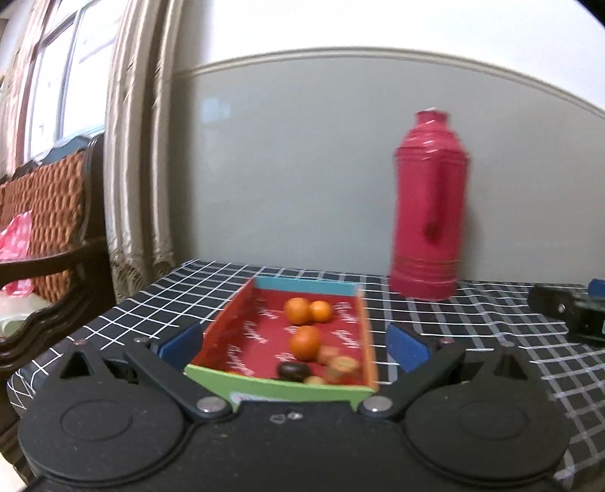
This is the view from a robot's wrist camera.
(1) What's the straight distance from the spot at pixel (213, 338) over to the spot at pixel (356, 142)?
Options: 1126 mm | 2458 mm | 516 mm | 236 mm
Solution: 516 mm
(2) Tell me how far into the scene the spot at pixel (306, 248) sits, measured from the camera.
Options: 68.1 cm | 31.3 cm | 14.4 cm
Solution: 68.1 cm
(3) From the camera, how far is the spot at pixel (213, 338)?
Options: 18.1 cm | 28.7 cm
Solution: 28.7 cm
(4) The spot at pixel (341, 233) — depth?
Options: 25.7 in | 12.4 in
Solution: 25.7 in
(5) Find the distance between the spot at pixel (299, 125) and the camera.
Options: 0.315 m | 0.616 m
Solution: 0.616 m
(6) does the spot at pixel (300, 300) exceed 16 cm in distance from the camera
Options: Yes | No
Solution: Yes
